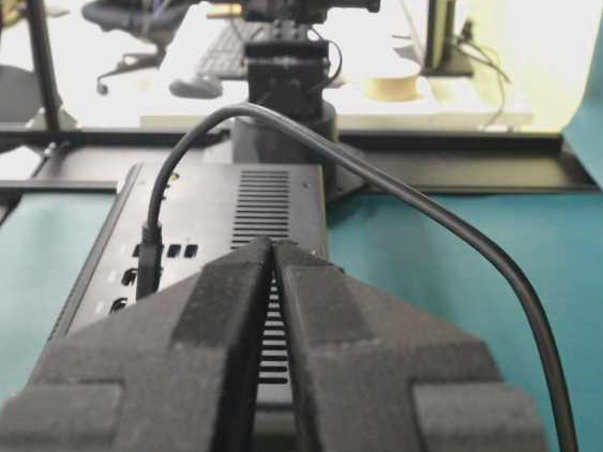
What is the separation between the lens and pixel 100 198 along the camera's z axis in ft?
2.573

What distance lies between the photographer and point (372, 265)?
0.641 m

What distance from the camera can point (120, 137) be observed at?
0.897 metres

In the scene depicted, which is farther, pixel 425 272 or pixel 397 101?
pixel 397 101

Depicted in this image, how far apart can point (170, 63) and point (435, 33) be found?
446 mm

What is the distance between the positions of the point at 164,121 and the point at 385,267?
50.8 centimetres

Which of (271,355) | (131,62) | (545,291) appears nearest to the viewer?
(271,355)

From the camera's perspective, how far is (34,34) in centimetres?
78.7

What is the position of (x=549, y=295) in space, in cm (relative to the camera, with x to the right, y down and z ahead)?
(21.3, 5.9, 60.2)

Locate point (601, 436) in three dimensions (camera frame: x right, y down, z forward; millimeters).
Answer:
(198, 139, 462)

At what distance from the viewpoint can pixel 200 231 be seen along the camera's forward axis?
0.358m

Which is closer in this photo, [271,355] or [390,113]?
[271,355]

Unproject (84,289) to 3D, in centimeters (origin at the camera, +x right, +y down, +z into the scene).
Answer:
(-9.9, 2.9, 31.5)

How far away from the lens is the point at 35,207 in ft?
2.484

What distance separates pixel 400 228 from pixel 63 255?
335mm

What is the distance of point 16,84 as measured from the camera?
4.882 feet

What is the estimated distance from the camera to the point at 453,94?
1.136 m

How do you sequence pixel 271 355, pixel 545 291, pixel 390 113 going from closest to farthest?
pixel 271 355 < pixel 545 291 < pixel 390 113

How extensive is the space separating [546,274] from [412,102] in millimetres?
513

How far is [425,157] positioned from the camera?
2.792 feet

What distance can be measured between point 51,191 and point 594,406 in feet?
1.973

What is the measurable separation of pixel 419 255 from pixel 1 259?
401mm

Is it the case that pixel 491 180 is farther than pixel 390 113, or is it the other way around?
pixel 390 113
